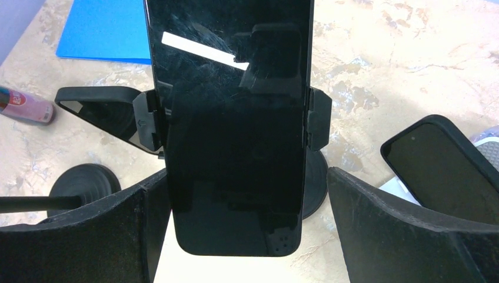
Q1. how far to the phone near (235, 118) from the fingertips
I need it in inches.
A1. 1.7 in

